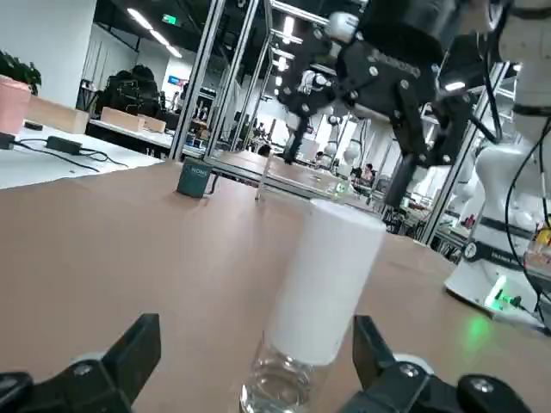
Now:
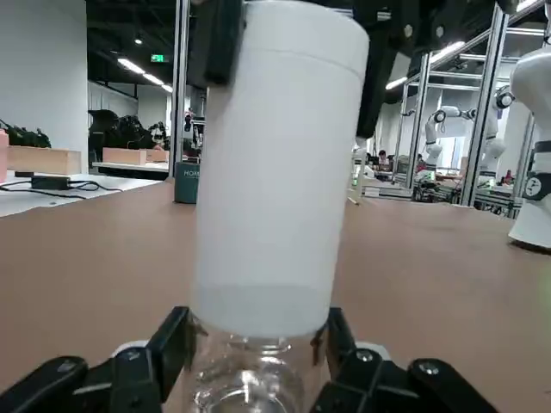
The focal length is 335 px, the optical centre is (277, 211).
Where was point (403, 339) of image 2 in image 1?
[345, 354]
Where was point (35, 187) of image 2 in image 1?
[49, 147]
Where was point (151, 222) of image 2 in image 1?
[163, 214]
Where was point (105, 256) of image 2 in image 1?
[136, 246]
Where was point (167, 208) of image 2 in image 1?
[169, 197]
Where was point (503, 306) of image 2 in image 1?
[417, 343]
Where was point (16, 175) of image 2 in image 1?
[26, 125]
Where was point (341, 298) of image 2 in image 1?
hidden
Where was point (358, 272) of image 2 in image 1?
hidden
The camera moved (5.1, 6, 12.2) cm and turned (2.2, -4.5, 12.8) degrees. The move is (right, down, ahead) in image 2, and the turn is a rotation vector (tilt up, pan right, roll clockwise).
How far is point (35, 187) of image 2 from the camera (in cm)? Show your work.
Same point in image 1: (49, 147)
Lens distortion: small
Corrected for the turn = (49, 147) rotated by (-2.2, 4.5, -12.8) degrees = (80, 209)
Disparity in x = 80 − 35 = 45 px
Pixels from centre = 80 − 277 = -197 px
Depth = (focal length × move right − pixels from centre × move ahead) ÷ disparity = (335 × 5.1 − (-197) × 12.2) ÷ 45 = (1708.5 − (-2403.4)) ÷ 45 = 4111.9 ÷ 45 = 91.4 cm
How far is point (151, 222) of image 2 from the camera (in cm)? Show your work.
Same point in image 1: (163, 214)
Lens distortion: small
Corrected for the turn = (163, 214) rotated by (-2.2, 4.5, -12.8) degrees = (196, 248)
Disparity in x = 196 − 151 = 45 px
Pixels from centre = 196 − 277 = -81 px
Depth = (focal length × move right − pixels from centre × move ahead) ÷ disparity = (335 × 5.1 − (-81) × 12.2) ÷ 45 = (1708.5 − (-988.2)) ÷ 45 = 2696.7 ÷ 45 = 59.9 cm
